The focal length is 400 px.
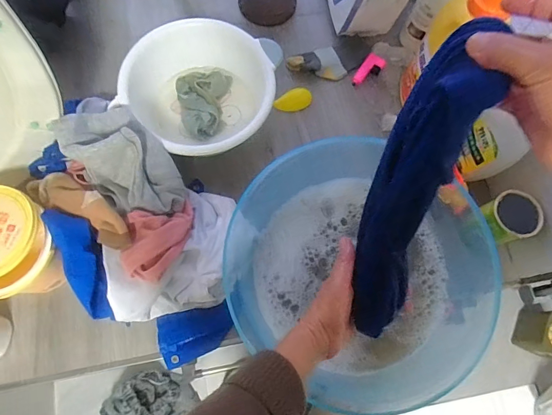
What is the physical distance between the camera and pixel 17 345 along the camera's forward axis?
61.1 cm

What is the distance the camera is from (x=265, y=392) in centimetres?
36.2

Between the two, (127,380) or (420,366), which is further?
(127,380)

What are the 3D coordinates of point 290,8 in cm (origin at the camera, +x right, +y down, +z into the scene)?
(2.8, -40.1, 80.1)

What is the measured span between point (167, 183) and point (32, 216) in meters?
0.181

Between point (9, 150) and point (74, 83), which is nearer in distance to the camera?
point (9, 150)

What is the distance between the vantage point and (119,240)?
54.9 cm

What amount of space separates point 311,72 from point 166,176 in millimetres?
356

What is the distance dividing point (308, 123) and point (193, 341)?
0.431 metres

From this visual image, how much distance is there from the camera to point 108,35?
0.784 metres

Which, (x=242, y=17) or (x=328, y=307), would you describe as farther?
(x=242, y=17)

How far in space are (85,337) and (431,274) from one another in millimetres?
551

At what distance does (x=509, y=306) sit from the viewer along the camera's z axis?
119.3 centimetres

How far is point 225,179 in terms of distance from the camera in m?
0.715

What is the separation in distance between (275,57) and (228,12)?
0.707 ft

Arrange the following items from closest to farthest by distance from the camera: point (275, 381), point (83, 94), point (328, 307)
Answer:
point (275, 381) < point (328, 307) < point (83, 94)

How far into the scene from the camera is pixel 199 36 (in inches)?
29.00

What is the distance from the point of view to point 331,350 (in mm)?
439

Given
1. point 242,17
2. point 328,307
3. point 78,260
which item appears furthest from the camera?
point 242,17

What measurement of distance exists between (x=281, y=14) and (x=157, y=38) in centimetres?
26.0

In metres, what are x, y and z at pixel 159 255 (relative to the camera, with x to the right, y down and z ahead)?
(-0.164, 0.068, 0.561)

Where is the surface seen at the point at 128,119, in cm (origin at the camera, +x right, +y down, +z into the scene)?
(-21.9, -13.1, 58.9)

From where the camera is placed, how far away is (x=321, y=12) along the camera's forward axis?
0.817m
